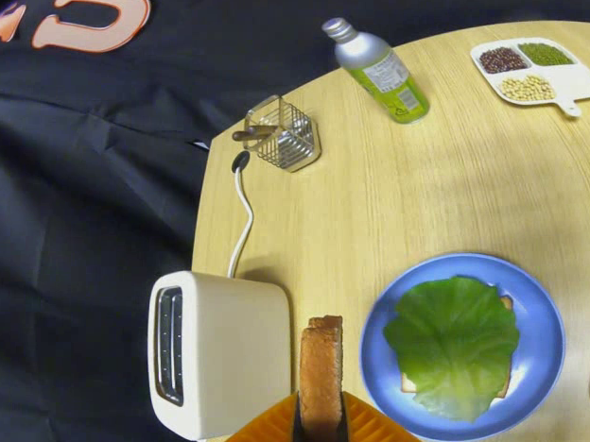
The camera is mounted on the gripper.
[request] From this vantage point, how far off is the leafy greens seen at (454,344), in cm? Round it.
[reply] 23
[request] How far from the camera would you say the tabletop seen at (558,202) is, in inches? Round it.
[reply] 9
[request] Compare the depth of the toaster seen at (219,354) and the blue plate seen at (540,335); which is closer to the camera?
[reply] blue plate
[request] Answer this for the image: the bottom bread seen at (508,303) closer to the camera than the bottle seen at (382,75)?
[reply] yes
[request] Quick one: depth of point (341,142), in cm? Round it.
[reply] 46
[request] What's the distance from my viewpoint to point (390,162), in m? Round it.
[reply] 0.39
